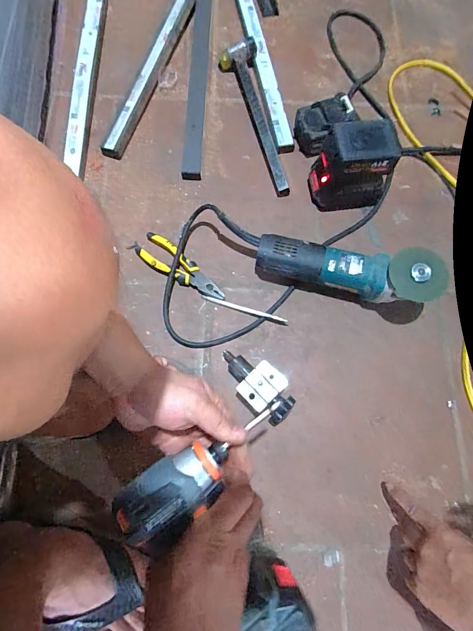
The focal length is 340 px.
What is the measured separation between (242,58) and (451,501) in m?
0.879

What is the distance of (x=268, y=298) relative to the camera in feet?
1.939

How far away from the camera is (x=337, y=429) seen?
0.546 meters

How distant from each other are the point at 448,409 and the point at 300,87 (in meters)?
0.689

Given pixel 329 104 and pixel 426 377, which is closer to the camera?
pixel 426 377

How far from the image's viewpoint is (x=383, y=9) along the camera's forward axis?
791mm

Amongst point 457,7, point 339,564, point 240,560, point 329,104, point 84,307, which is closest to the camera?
point 84,307

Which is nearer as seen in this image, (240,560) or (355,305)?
(240,560)

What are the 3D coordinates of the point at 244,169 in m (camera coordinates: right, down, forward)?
(0.016, -0.285, 0.667)

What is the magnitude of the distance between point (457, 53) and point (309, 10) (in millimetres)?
347

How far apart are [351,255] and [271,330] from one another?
0.179m

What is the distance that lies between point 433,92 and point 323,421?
2.387ft

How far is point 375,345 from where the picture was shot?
57.5 cm

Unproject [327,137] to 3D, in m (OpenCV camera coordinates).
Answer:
(0.168, -0.327, 0.628)

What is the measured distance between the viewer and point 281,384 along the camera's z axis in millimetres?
509

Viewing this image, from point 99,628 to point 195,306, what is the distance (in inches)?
17.62

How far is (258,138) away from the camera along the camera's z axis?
672mm

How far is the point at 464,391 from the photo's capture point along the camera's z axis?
0.558 metres

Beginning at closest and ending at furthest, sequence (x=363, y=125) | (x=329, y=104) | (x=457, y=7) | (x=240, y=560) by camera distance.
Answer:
1. (x=240, y=560)
2. (x=363, y=125)
3. (x=329, y=104)
4. (x=457, y=7)

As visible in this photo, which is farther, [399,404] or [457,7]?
[457,7]

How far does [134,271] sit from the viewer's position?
0.598m

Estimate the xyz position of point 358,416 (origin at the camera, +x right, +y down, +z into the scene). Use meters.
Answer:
(0.197, 0.162, 0.551)

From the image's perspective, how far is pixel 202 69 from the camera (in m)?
0.721
